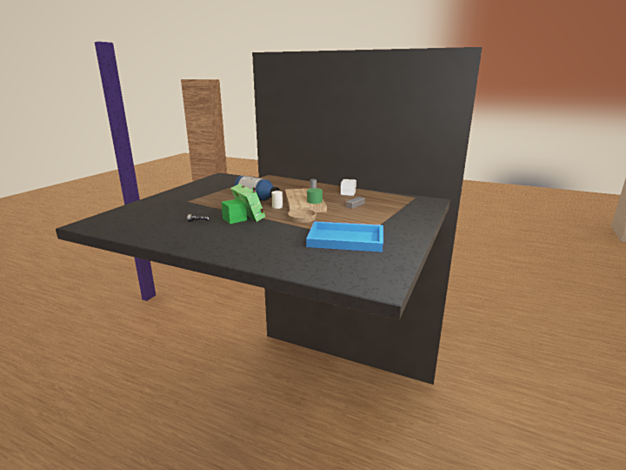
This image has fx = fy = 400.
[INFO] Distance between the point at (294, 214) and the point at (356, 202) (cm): 18.2 cm
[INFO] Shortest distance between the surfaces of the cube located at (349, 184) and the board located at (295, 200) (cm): 7.1 cm
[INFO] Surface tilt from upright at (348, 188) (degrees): 0°
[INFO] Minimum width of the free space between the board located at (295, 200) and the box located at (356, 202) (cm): 6.0 cm
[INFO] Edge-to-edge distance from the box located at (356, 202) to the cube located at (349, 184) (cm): 6.9 cm
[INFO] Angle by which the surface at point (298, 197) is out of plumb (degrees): 90°
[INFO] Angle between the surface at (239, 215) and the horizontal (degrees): 90°
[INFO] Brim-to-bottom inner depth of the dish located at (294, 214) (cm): 1.1 cm
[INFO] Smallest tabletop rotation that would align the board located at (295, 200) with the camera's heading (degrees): 8°
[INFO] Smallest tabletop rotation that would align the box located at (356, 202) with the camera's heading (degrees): 41°
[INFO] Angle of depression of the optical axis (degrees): 22°
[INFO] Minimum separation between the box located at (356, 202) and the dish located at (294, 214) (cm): 11.3 cm
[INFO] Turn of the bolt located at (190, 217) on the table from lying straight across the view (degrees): 7°
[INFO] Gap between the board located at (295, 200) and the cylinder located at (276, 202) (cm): 1.6 cm
